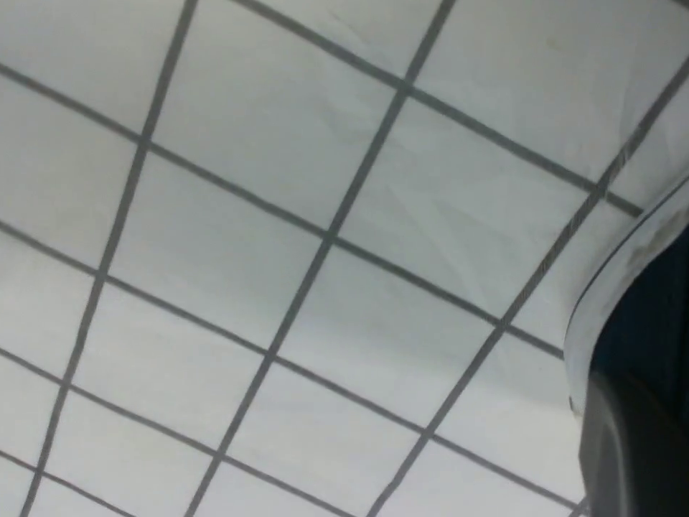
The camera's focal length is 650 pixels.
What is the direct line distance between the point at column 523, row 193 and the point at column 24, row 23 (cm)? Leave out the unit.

11.4

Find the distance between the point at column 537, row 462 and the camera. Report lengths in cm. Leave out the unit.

17.0

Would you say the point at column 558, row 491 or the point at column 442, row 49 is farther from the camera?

point at column 558, row 491

